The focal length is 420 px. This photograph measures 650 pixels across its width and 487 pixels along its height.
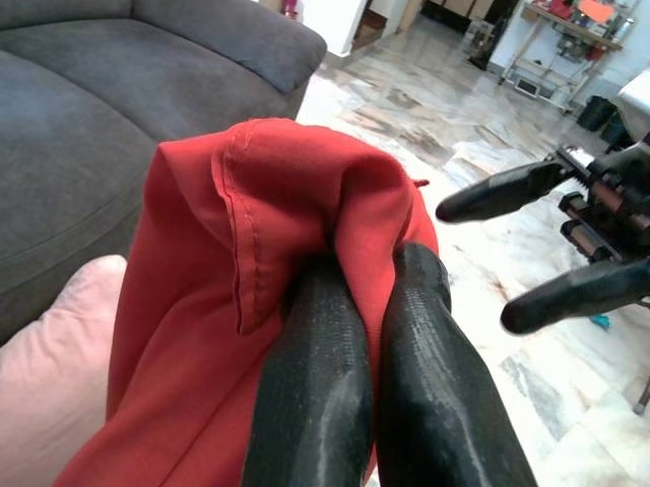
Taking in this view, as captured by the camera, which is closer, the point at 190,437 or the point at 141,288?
the point at 190,437

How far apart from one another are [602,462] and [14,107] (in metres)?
1.554

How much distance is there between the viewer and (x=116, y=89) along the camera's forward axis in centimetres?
83.3

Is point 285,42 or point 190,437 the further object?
point 285,42

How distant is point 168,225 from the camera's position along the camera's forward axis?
101 mm

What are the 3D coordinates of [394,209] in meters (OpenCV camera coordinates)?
(0.012, -0.006, 0.074)

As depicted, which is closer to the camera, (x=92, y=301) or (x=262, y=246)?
(x=262, y=246)

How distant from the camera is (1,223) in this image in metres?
0.535

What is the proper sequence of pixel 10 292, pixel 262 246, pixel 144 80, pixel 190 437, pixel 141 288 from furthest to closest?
pixel 144 80 > pixel 10 292 > pixel 141 288 > pixel 190 437 > pixel 262 246

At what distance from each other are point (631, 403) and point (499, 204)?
1.488 m

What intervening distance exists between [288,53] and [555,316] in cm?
113.0

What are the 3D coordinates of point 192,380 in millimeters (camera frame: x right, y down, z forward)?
(-32, 33, 96)

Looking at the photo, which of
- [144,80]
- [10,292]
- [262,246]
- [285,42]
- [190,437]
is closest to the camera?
[262,246]

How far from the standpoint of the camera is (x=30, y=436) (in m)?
0.533

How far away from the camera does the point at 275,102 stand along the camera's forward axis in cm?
114.1

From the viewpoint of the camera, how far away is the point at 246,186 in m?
0.073

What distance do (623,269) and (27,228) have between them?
26.01 inches

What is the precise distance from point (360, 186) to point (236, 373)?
0.053m

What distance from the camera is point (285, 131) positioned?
0.238 feet

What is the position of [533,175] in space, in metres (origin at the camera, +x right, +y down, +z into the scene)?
(0.117, -0.037, 0.230)

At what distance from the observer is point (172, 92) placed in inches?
35.04

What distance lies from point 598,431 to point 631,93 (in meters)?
1.339

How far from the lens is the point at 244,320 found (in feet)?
0.260
